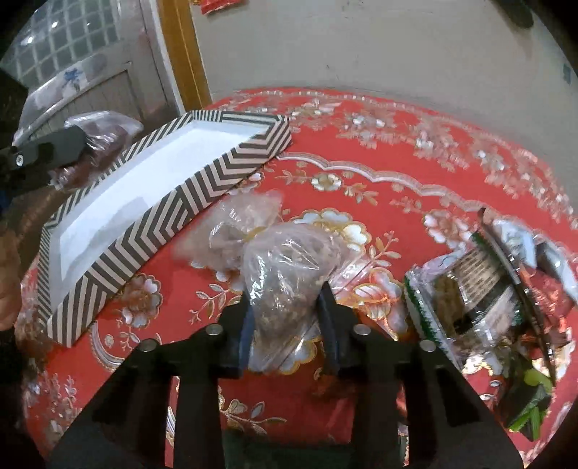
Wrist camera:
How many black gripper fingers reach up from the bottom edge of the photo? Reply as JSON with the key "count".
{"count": 2}
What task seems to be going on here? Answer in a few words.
Picking up wrapped items from a table
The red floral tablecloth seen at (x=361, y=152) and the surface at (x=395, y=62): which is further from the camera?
the surface at (x=395, y=62)
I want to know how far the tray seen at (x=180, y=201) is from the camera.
166 mm
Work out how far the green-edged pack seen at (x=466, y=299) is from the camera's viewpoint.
71 mm
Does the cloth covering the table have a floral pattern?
Yes, the cloth on the table has a floral pattern.
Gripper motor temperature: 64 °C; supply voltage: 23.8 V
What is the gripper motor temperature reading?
The gripper motor temperature reads 64 °C.
